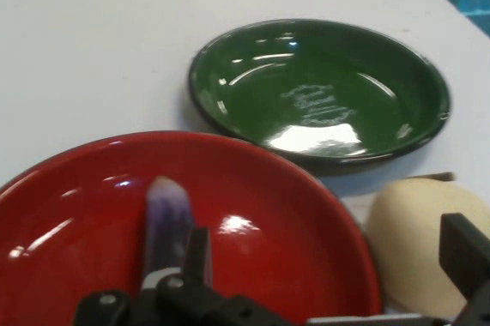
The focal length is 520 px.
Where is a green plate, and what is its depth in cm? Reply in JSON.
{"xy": [235, 54], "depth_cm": 50.3}
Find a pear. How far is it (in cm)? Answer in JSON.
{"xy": [420, 233], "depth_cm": 28.0}
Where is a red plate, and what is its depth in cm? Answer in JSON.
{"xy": [56, 225], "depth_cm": 34.1}
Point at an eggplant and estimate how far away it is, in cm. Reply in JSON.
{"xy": [164, 215], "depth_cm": 32.1}
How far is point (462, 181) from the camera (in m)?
0.40
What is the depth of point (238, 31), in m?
0.51
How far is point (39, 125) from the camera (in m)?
0.44
